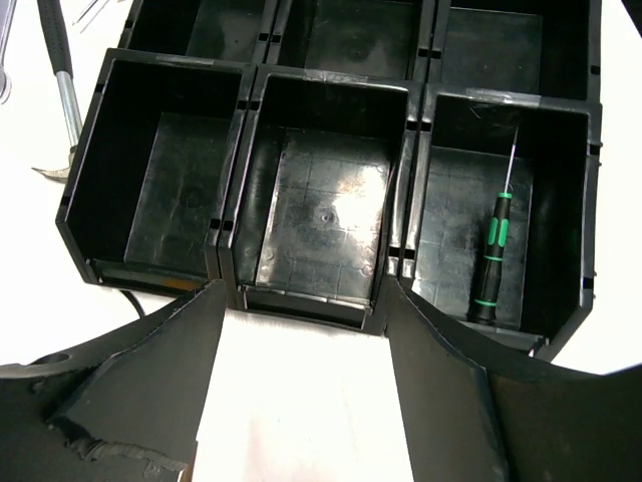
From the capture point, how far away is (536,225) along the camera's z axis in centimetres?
31.4

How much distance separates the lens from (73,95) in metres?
0.384

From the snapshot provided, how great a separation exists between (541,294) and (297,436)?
0.215 metres

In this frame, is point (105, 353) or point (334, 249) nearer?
point (105, 353)

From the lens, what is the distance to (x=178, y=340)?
103mm

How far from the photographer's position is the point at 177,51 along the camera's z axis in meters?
0.374

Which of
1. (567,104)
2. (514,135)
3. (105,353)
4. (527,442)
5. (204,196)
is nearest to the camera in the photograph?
(527,442)

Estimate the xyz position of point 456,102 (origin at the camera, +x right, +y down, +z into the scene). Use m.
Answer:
(0.096, -0.102, 0.276)

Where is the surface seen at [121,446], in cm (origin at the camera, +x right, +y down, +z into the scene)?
(-3.9, 3.9, 7.6)

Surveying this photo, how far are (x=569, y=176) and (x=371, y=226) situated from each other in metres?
0.150

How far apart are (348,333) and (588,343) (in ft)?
0.626

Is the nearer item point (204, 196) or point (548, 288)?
point (548, 288)

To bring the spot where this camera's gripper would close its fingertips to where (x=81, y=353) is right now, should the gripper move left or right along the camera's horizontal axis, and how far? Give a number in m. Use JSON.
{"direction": "left", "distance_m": 0.042}

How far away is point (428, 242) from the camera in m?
0.330

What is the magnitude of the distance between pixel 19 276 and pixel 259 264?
0.725ft

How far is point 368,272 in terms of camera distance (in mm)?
329

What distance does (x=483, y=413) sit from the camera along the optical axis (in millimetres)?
62

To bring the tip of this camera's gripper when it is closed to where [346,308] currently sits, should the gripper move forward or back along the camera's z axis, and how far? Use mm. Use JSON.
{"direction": "forward", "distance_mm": 134}

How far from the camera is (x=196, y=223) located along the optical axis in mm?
347

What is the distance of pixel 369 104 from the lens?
299 millimetres

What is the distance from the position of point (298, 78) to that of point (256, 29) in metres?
0.154

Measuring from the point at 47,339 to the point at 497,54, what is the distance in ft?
1.584

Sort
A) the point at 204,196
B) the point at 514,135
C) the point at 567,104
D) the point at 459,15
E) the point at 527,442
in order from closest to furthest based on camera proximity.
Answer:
the point at 527,442 → the point at 567,104 → the point at 514,135 → the point at 204,196 → the point at 459,15

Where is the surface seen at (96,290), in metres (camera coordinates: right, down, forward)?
(-0.198, 0.039, 0.343)

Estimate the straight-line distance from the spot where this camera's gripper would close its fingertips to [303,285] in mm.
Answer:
182

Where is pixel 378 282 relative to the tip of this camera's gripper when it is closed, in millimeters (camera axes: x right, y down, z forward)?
(46, 8, 125)
